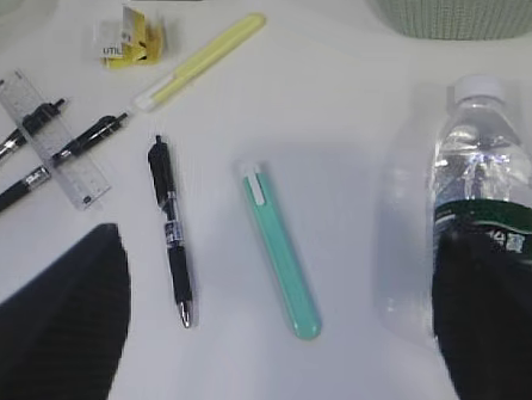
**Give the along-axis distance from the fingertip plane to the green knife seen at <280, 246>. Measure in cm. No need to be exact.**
22 cm

